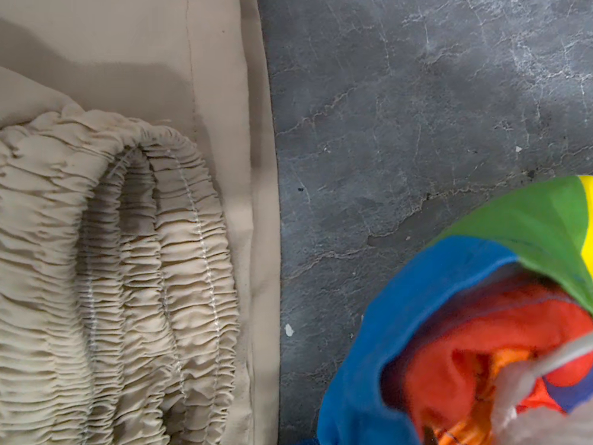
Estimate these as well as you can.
<question>Is point column 410, row 257 nearer than 20 inches to the camera or not?
1: Yes
2: No</question>
<answer>1</answer>
<question>Tell me which of point column 34, row 248 and point column 355, row 332 is more distant from the lens.
1: point column 355, row 332
2: point column 34, row 248</question>
<answer>1</answer>
<question>Point column 147, row 51 — depth?
1: 6.6 inches
2: 18.0 inches
3: 4.0 inches
4: 10.9 inches</question>
<answer>1</answer>
